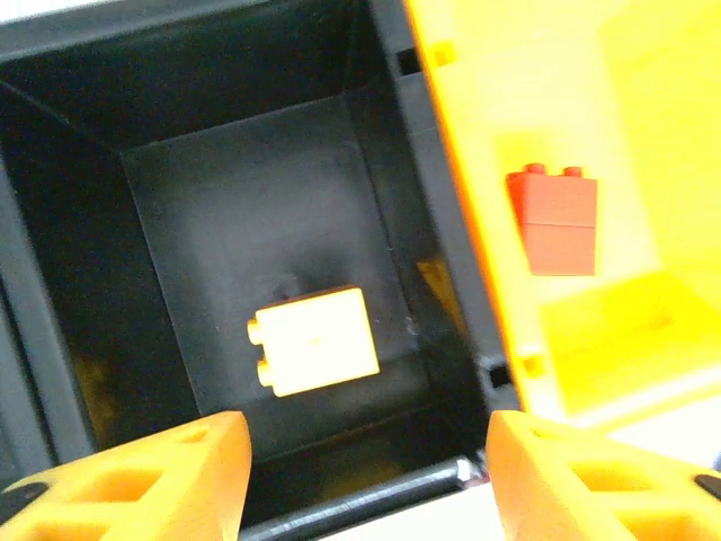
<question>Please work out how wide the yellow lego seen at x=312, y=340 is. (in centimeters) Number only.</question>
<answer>3.9</answer>
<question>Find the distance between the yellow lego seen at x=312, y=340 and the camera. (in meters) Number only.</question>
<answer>0.158</answer>
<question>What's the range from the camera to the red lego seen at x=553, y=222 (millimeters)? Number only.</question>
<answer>169</answer>
